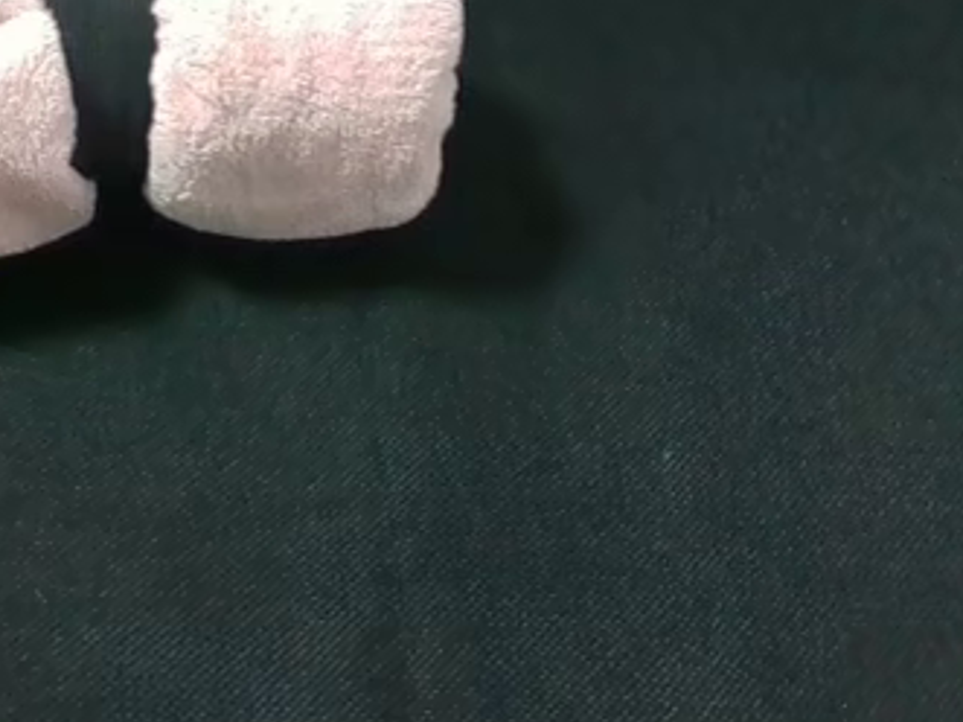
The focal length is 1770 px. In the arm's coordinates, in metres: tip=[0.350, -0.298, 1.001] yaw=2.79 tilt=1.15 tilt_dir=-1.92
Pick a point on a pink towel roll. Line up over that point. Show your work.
Pink towel roll: pixel (120, 59)
Where the gripper would land: below the image
Error right in the image: about -0.035 m
Error up in the image: about 0.281 m
Image right, in the arm's axes = (cos(yaw), sin(yaw)) = (cos(2.79), sin(2.79)) = (-0.939, 0.344)
Image up, in the arm's axes = (-sin(yaw), cos(yaw)) = (-0.344, -0.939)
Move = error right * image right + error up * image up = -0.035 * (-0.939, 0.344) + 0.281 * (-0.344, -0.939) = (-0.064, -0.276) m
Goal = tip + move = (0.350, -0.298) + (-0.064, -0.276) = (0.286, -0.574) m
Length of the move = sqrt((-0.064)^2 + (-0.276)^2) = 0.283 m
Lined up already (within 0.02 m)? 0.283 >= 0.02, so no
